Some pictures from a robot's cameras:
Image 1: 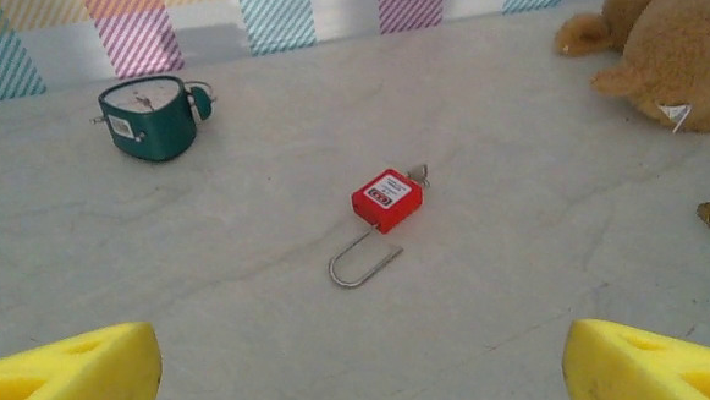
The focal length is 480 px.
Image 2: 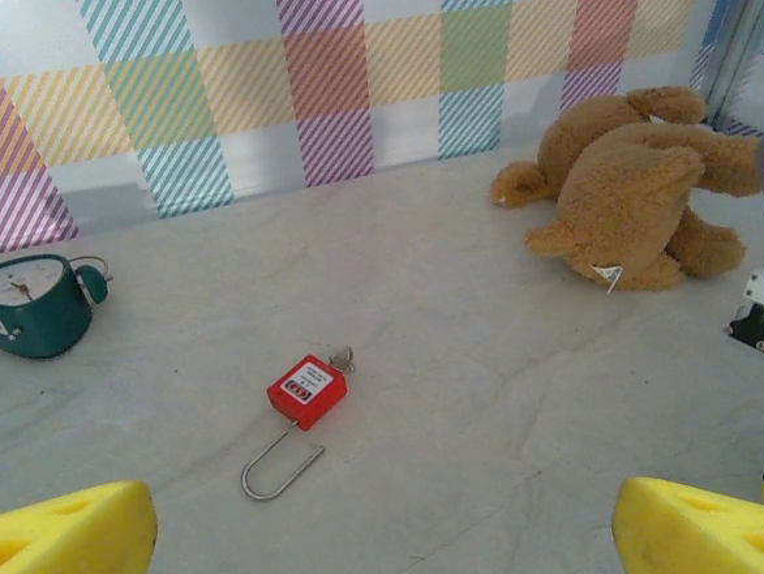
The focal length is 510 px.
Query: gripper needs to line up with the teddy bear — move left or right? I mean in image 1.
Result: Right
